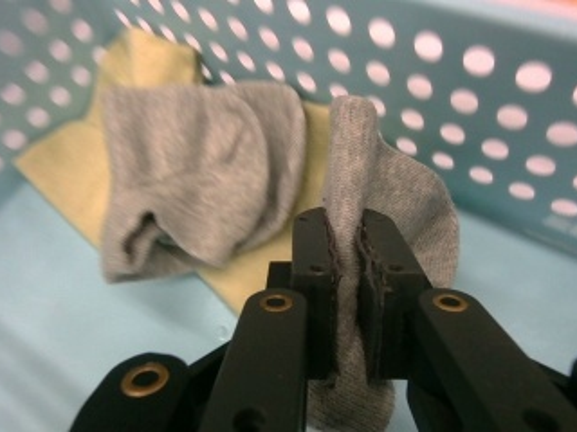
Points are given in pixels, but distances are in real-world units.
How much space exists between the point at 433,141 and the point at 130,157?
4.49 inches

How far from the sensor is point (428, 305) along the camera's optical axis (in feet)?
0.225

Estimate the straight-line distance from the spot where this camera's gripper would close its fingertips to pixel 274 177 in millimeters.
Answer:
48

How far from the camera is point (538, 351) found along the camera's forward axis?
0.131 meters

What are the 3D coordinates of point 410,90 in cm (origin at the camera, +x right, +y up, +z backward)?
(4.1, 4.2, -13.0)

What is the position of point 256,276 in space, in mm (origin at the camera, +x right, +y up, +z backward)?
(-12, -23, -151)

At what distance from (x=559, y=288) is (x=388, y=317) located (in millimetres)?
104

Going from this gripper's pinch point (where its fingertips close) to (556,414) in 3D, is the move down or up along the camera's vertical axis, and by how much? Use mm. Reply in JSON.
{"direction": "down", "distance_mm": 17}

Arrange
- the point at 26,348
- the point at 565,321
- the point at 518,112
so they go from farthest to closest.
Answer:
the point at 26,348
the point at 565,321
the point at 518,112

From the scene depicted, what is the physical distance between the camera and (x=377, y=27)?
0.118 meters

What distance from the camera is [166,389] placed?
0.184 ft

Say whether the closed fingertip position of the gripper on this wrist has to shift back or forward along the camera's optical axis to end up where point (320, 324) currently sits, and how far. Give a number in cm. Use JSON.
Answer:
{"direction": "back", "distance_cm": 3.4}

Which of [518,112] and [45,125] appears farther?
[45,125]

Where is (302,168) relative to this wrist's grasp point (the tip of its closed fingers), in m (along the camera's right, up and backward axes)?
(-0.009, 0.024, -0.034)

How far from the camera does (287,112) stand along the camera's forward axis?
0.506 feet

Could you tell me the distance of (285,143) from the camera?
0.155 metres

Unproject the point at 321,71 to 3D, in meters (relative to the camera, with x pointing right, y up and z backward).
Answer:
(0.013, 0.054, -0.146)

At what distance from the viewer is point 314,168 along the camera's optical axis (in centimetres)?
15.8

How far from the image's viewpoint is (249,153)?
154 millimetres

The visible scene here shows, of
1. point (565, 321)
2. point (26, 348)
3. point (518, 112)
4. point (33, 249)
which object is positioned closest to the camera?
point (518, 112)

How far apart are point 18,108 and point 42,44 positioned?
1.25 inches

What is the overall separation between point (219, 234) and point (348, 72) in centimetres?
7.5

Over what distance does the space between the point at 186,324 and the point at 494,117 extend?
134 millimetres

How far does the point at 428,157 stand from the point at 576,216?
0.180 ft

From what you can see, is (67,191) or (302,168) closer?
(302,168)

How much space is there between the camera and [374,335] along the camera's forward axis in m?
0.077

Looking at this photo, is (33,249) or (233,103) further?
(33,249)
